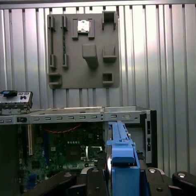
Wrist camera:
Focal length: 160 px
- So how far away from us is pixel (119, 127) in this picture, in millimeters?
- Maybe 202 millimeters.
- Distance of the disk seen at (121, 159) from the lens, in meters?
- That's 0.117 meters.
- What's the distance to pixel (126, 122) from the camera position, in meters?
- I'd estimate 0.306 meters.
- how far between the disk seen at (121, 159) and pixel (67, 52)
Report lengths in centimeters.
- roughly 41.5 centimeters
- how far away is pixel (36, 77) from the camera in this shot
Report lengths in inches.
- Estimated at 19.3 inches.
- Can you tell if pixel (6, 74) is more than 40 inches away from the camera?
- Nope
